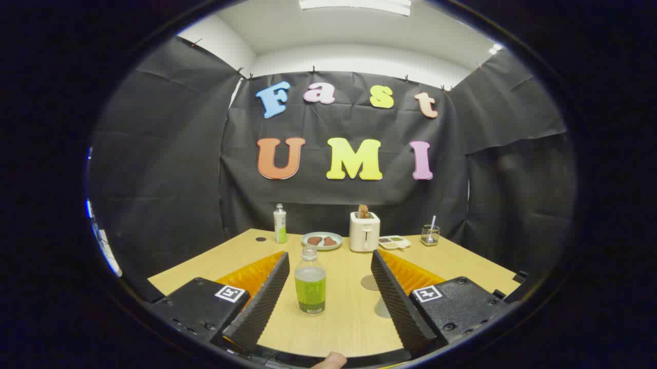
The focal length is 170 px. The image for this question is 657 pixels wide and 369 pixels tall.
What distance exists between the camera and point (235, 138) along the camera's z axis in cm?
88.5

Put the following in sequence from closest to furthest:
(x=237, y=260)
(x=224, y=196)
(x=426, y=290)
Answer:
1. (x=426, y=290)
2. (x=237, y=260)
3. (x=224, y=196)

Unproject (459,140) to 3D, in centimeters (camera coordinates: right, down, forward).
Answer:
(100.2, -43.2, 97.4)

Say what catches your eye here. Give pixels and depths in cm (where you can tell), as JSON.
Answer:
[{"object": "slim white-and-green bottle", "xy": [279, 223], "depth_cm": 68.1}, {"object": "table", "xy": [338, 328]}, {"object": "small divided tray", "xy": [394, 242], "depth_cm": 71.1}, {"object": "wire holder", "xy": [430, 234]}, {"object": "white toaster", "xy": [364, 231], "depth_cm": 63.8}, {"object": "plate", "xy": [320, 245], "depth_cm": 68.2}]

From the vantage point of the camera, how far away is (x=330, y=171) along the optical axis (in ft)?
3.158

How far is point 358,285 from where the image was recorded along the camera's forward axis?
378 millimetres

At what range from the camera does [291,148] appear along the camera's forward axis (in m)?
0.954

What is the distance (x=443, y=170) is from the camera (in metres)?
0.976

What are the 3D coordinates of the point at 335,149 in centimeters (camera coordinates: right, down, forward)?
(1.7, -26.4, 97.8)

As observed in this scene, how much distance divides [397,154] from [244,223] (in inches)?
42.42

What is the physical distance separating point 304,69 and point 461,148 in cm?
147.1

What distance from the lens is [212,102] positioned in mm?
703

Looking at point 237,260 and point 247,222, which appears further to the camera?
point 247,222

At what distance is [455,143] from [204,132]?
68.17 inches

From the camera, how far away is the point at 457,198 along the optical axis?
3.132ft

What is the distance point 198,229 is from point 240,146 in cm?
62.7

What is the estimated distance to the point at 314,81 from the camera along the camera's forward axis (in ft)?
3.295

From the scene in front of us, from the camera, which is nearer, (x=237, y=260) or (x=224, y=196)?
(x=237, y=260)
